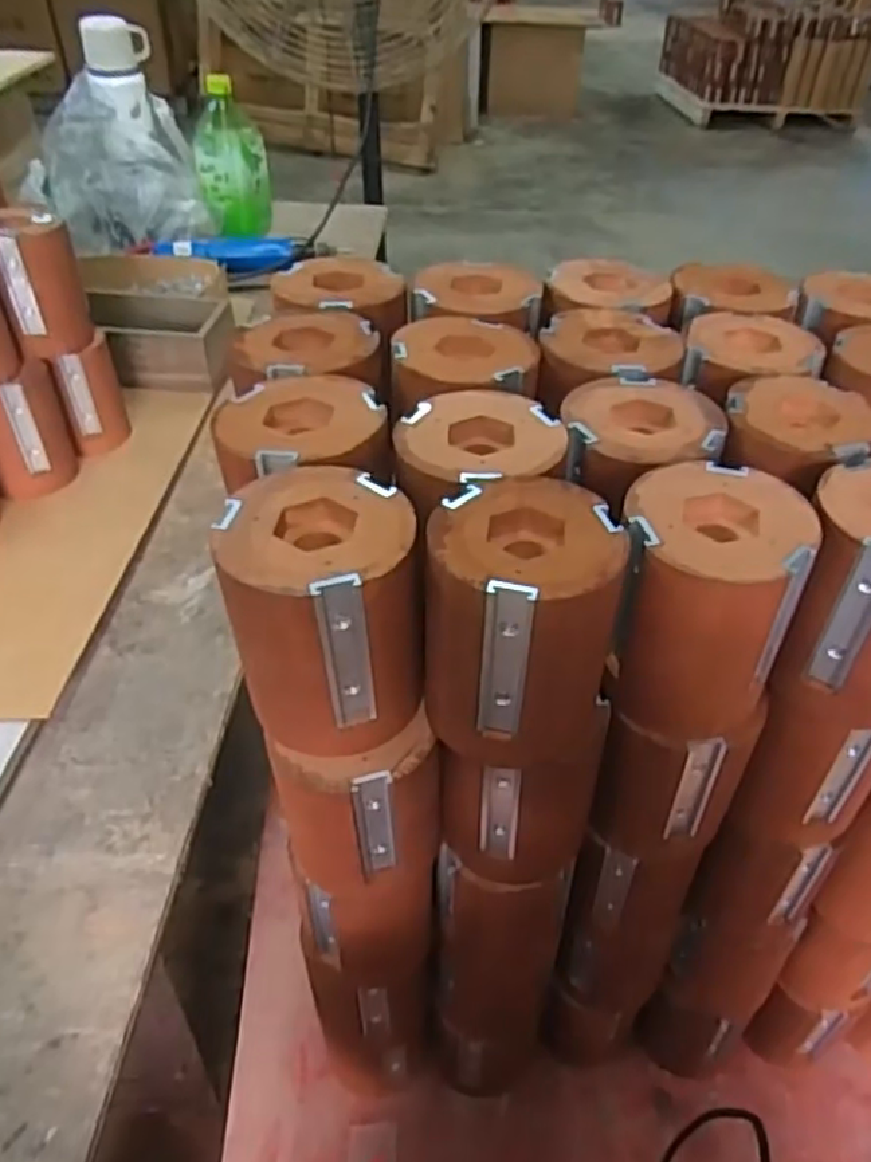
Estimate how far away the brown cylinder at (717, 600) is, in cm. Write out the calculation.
Edge pixels: (708, 461), (708, 738)
Actual size ~ 12.3 cm
Apparent size = 738 - 461 = 277 px
Focal length ~ 850 px
Distance = focal length * actual size / apparent size = 850 * 12.3 / 277 = 37.7 cm
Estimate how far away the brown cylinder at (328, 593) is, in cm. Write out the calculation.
Edge pixels: (315, 466), (315, 756)
Actual size ~ 12.5 cm
Apparent size = 756 - 466 = 290 px
Distance = focal length * actual size / apparent size = 850 * 12.5 / 290 = 36.6 cm
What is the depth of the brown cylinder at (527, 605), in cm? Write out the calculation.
Edge pixels: (527, 478), (527, 765)
Actual size ~ 12.4 cm
Apparent size = 765 - 478 = 287 px
Distance = focal length * actual size / apparent size = 850 * 12.4 / 287 = 36.7 cm
